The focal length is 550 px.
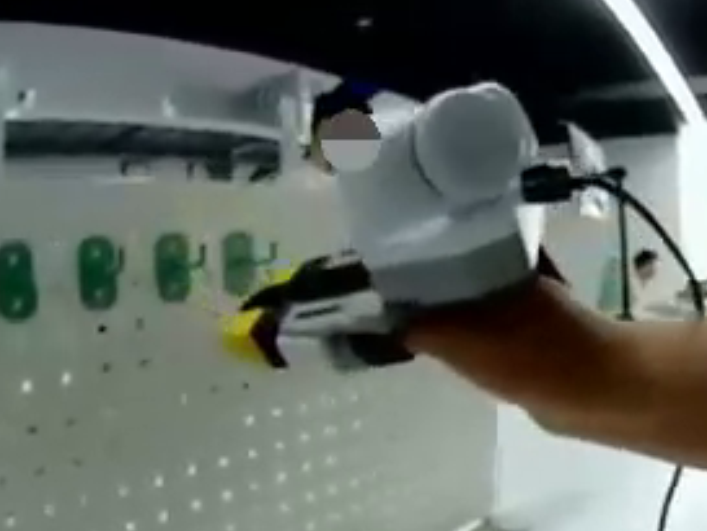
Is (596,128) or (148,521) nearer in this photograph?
(148,521)

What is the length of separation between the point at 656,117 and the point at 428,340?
584.0 cm

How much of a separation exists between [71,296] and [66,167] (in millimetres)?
2648

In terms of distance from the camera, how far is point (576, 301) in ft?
0.698

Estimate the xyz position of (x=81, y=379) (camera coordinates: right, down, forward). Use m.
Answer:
(-0.161, 0.062, 0.292)

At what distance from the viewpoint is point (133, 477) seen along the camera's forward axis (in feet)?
1.016

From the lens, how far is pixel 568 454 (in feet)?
2.677

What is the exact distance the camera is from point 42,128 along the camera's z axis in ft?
6.874

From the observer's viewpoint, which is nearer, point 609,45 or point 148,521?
point 148,521

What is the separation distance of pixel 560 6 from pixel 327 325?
12.697 ft

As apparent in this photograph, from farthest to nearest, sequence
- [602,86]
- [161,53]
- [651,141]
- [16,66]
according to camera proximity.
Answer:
[651,141], [602,86], [161,53], [16,66]

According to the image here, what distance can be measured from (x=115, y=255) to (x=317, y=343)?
5.97 inches

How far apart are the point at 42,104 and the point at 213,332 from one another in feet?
9.108

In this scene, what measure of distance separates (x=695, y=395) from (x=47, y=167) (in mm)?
2874

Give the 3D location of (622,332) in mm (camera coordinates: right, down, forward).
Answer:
(108, 23, 201)

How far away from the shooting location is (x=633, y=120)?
16.572 ft

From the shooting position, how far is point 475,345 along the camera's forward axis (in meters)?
0.216

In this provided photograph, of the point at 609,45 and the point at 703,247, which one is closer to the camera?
the point at 609,45

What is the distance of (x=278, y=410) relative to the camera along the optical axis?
1.296ft

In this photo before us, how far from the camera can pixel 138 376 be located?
0.319 metres

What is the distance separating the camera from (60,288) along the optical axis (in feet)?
0.944

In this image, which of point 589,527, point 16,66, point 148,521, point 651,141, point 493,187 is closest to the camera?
point 493,187

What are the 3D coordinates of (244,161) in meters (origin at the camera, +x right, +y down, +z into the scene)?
(-0.662, -0.655, 3.341)
